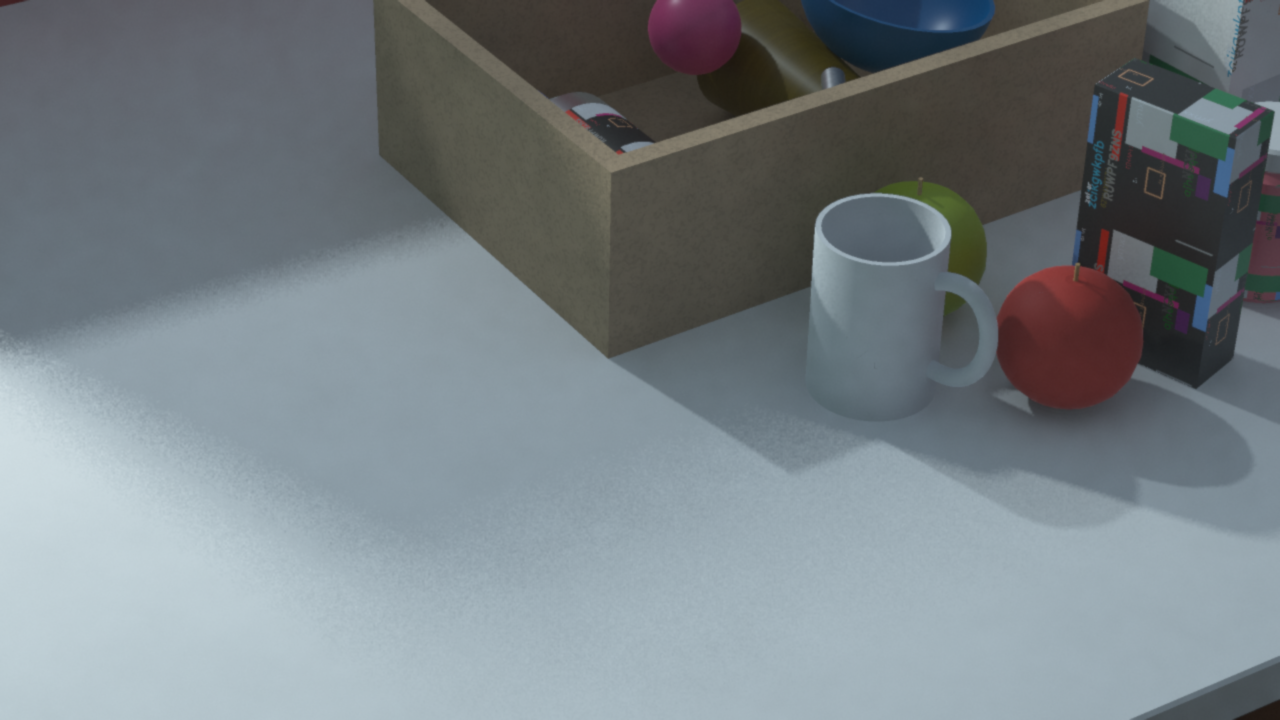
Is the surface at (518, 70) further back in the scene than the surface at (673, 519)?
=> yep
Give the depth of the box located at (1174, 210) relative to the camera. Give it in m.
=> 1.50 m
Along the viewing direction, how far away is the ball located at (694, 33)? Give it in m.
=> 1.69 m
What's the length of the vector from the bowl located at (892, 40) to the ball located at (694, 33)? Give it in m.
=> 0.12 m
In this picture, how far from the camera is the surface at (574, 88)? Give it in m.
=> 1.78 m
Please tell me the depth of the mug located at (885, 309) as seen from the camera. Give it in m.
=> 1.48 m
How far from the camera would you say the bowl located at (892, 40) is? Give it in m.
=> 1.67 m
